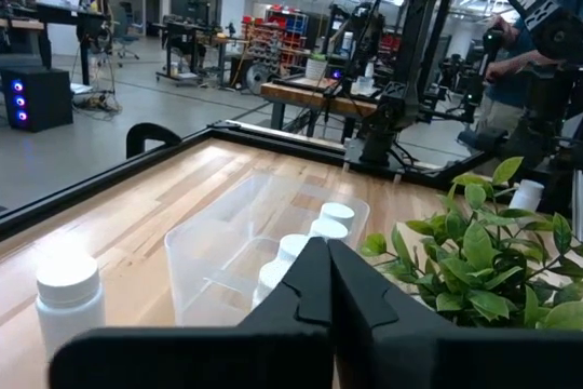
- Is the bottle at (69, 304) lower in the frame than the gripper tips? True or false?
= true
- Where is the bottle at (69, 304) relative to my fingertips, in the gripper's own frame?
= left by 0.160 m, down by 0.087 m and forward by 0.092 m
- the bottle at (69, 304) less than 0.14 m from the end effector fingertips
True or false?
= false
